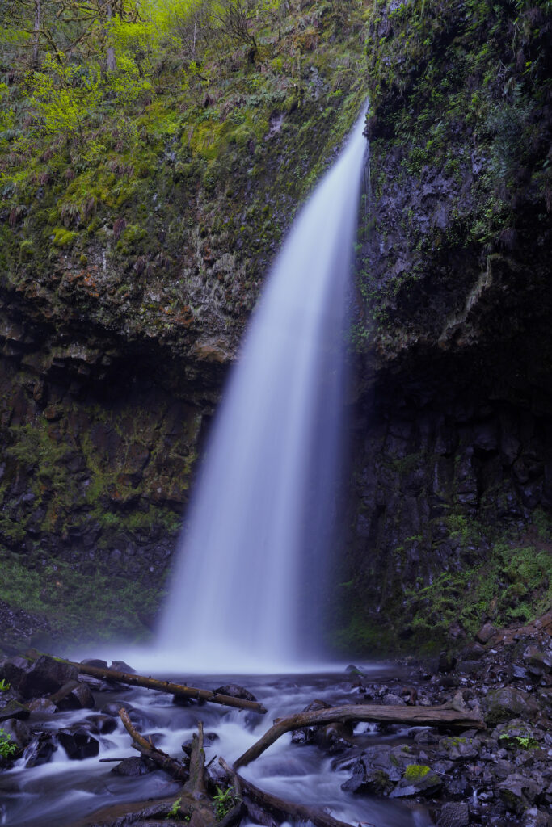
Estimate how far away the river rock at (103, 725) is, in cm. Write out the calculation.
Opposite edges: (88, 724), (117, 724)
Actual size ≈ 32.6 cm
Size in pixels = 117 - 88 = 29 px
Focal length ≈ 520 px
Depth = focal length * actual size / size in pixels = 520 * 32.6 / 29 = 584.6 cm
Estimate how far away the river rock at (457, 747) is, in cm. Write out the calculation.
Opposite edges: (439, 748), (479, 748)
Actual size ≈ 36.6 cm
Size in pixels = 479 - 439 = 40 px
Depth = focal length * actual size / size in pixels = 520 * 36.6 / 40 = 475.8 cm
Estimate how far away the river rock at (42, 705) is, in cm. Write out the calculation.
Opposite edges: (28, 706), (56, 706)
Actual size ≈ 32.6 cm
Size in pixels = 56 - 28 = 28 px
Depth = focal length * actual size / size in pixels = 520 * 32.6 / 28 = 605.4 cm
